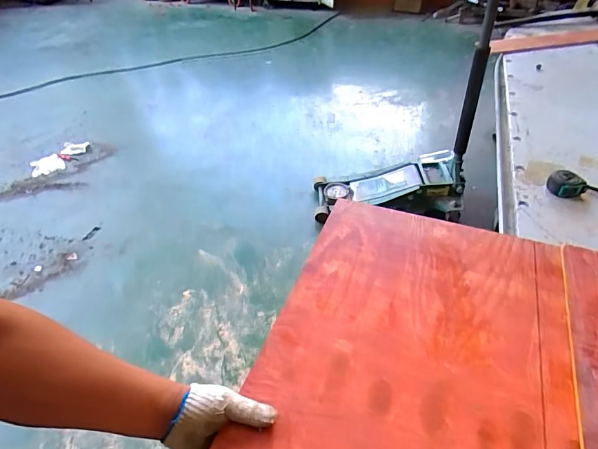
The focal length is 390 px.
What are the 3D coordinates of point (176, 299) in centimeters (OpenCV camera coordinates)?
(-43.2, 26.6, 139.2)

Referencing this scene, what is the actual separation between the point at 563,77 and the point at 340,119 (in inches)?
47.68

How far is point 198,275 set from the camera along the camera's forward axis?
146.2 centimetres

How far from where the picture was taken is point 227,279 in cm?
145.5

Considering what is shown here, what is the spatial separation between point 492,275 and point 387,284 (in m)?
0.195

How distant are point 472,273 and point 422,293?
10.9 centimetres

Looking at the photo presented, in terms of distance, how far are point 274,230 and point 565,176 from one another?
1046mm

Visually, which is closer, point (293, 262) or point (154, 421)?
point (154, 421)

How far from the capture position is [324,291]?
684 mm

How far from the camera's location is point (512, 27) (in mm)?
1754

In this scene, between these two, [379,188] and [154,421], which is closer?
[154,421]

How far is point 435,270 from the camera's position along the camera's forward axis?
2.269 ft

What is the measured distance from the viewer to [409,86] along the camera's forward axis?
2.613 metres

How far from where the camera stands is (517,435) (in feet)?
1.624

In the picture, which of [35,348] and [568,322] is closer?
[35,348]

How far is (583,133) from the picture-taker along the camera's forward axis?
1102mm

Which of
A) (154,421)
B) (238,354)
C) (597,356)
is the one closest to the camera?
(154,421)

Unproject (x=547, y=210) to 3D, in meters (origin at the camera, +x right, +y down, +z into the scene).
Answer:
(0.559, -0.031, 0.845)

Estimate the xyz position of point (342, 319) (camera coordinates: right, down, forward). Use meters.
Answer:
(0.073, 0.157, 0.637)

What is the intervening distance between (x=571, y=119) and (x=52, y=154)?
7.532ft

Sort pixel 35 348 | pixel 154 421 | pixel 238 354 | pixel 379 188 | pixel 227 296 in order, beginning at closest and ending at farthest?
pixel 35 348 < pixel 154 421 < pixel 238 354 < pixel 227 296 < pixel 379 188

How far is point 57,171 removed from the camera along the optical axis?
1947 mm

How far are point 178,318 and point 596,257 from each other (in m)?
1.186
